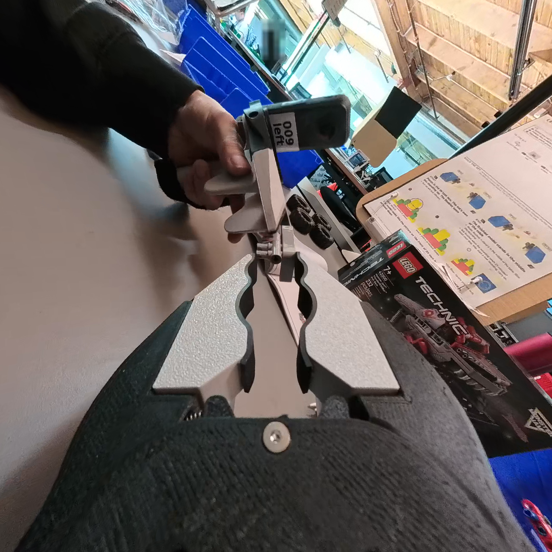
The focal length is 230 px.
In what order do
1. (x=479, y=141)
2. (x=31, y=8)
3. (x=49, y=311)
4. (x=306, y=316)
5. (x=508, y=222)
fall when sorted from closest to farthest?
1. (x=306, y=316)
2. (x=49, y=311)
3. (x=31, y=8)
4. (x=508, y=222)
5. (x=479, y=141)

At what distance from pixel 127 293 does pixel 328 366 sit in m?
0.156

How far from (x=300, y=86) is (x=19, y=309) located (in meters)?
4.608

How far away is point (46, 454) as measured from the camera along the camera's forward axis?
10.0 cm

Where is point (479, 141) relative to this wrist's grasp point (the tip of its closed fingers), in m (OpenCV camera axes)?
(0.642, -0.410, 0.578)

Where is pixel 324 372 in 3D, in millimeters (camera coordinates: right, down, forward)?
(14, 28, 67)

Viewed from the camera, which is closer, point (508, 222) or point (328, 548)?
point (328, 548)

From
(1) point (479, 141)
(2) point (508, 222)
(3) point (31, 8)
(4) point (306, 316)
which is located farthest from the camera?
(1) point (479, 141)

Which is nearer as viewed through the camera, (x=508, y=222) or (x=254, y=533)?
(x=254, y=533)

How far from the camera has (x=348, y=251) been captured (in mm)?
614

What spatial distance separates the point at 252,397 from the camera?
18.2 cm

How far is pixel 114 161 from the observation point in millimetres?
238

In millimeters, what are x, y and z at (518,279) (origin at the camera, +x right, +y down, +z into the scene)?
(414, 7, 395)

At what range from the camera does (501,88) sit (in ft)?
13.868

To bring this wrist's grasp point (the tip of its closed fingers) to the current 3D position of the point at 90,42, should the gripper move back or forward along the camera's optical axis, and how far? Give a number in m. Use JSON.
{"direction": "forward", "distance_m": 0.030}

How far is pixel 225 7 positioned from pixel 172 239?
4.144 feet

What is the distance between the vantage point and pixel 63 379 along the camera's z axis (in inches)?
4.65

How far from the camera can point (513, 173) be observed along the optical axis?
45.9cm

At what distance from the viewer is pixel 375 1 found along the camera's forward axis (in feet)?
14.468

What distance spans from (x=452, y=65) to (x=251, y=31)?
4.150m

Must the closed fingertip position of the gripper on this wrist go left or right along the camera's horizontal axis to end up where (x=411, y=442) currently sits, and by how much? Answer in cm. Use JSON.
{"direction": "right", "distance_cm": 3.0}

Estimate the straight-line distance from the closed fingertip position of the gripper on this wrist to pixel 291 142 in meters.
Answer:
0.167

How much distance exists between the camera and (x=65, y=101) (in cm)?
20.1

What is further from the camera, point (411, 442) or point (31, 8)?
point (31, 8)

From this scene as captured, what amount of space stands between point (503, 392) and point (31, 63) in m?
0.559

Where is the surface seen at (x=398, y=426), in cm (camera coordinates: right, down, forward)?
(2.9, 3.6, 5.5)

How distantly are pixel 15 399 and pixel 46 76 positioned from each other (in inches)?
9.63
